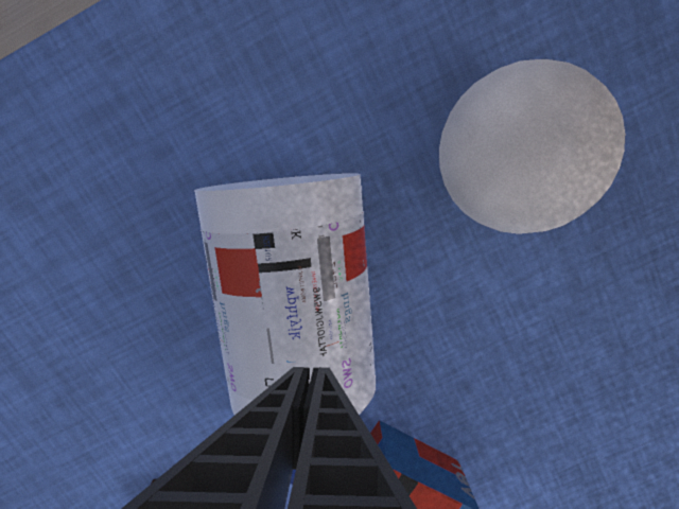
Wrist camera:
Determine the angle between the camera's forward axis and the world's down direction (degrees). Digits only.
13
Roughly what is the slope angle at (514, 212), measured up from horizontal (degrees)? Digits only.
50
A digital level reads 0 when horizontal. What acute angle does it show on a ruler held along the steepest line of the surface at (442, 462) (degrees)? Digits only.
90
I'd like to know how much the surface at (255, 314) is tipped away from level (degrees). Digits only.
18
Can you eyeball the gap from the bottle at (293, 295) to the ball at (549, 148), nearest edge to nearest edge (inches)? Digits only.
1.3
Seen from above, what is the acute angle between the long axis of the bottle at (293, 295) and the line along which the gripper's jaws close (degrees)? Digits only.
84
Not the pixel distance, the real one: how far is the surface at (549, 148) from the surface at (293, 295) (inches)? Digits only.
3.8
